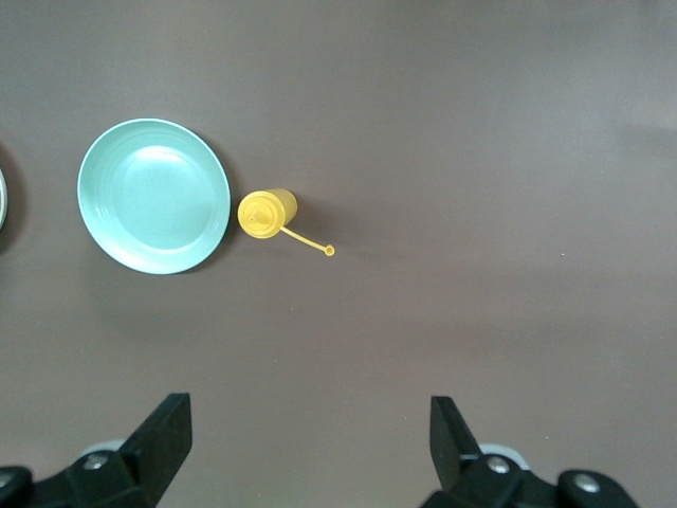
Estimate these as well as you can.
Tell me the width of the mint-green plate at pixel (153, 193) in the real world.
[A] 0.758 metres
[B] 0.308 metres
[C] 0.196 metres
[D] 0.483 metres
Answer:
C
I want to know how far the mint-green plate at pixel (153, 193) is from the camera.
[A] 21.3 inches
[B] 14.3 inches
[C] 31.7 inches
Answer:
A
